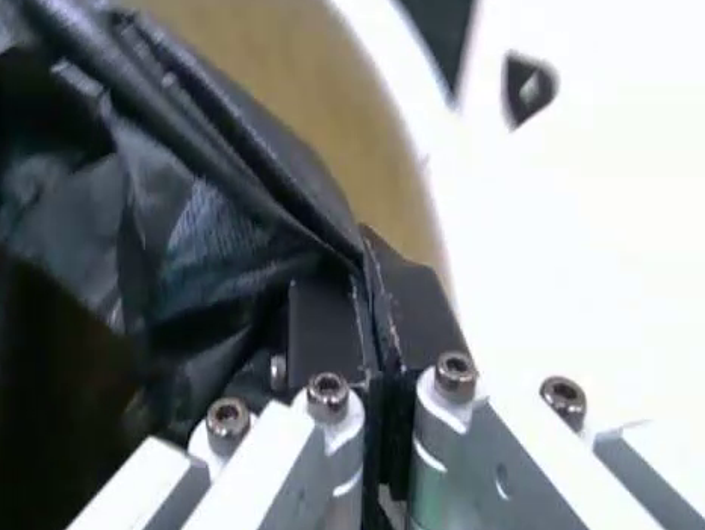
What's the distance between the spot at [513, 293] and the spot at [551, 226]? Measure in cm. 6.4
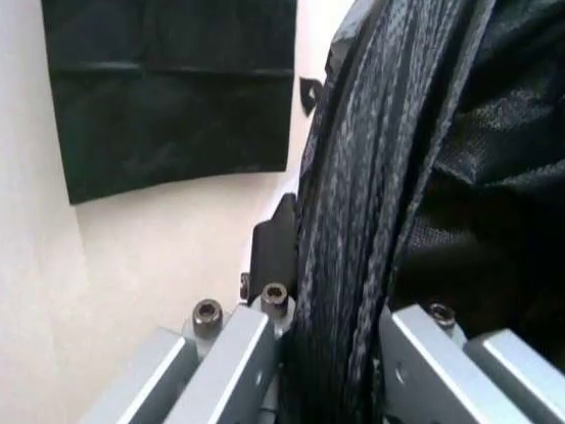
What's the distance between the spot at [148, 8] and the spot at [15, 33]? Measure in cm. 13.8
